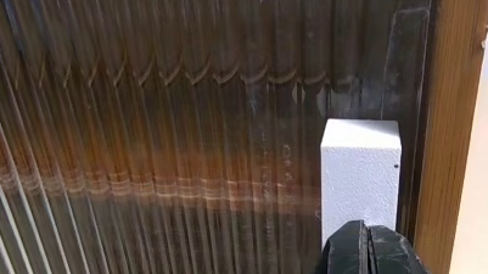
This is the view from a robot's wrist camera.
Planning a pinch grasp on the white handle: how wide is it? I need it in centimeters.
1.8 centimetres
